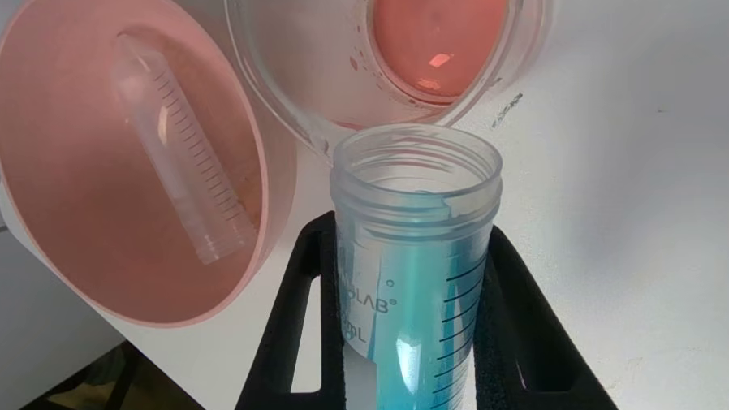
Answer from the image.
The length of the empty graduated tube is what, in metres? roughly 0.117m
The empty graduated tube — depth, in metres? roughly 0.253m
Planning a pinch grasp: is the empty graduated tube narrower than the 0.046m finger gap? yep
